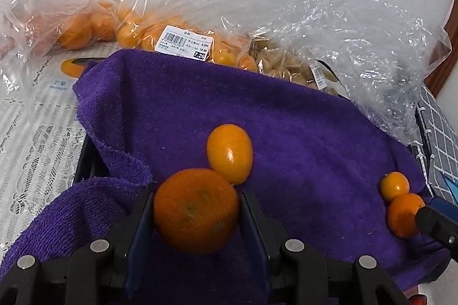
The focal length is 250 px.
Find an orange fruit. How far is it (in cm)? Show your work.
Location: (196, 205)
Endpoints: (153, 211), (238, 211)
Span in pixels = 238 - 153 = 85 px
True span: about 3.7 cm
Distance from the camera = focal length * true span / span in pixels = 250 * 3.7 / 85 = 10.9 cm
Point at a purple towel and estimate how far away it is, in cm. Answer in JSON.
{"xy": [149, 110], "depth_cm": 19.8}
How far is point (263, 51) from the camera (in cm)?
29.8
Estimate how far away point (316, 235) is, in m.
0.16
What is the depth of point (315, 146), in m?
0.23
